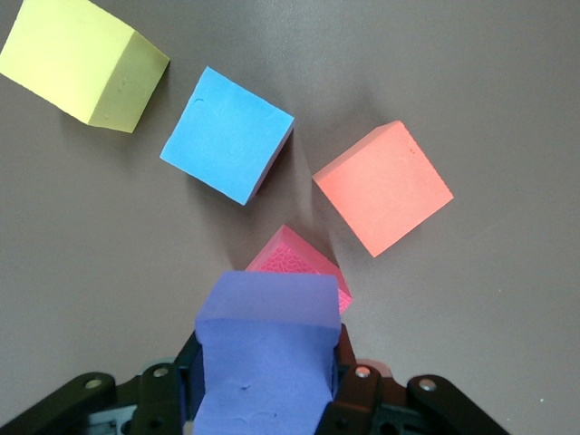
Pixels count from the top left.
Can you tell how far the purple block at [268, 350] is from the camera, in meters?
Depth: 0.134m.

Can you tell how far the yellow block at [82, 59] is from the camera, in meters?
Depth: 0.200m.

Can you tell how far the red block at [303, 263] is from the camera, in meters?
Depth: 0.219m.

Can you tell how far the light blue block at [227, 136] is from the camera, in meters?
Depth: 0.209m.

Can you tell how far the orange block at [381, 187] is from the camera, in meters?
Depth: 0.213m.

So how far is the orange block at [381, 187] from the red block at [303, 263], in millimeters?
67mm

